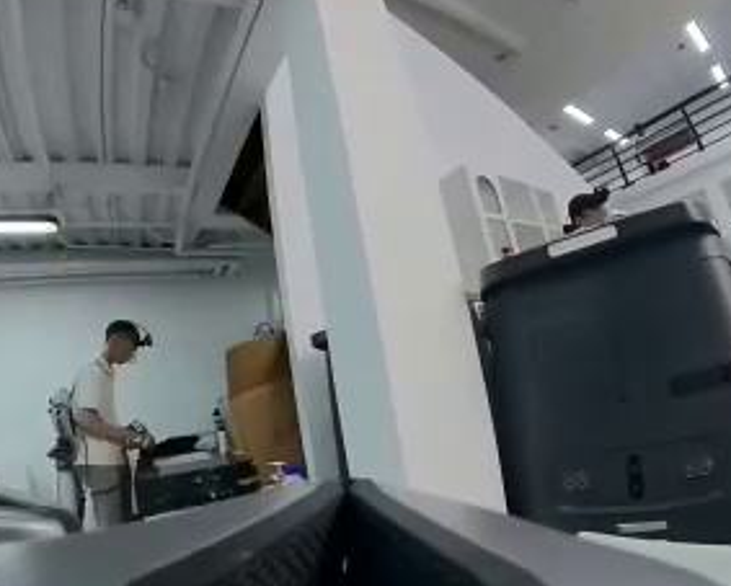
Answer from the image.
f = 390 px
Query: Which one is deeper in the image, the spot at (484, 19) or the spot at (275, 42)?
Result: the spot at (484, 19)
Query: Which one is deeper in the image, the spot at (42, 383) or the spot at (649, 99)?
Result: the spot at (649, 99)
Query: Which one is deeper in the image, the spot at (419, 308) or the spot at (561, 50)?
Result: the spot at (561, 50)
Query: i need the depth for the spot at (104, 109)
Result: ~6.5 feet
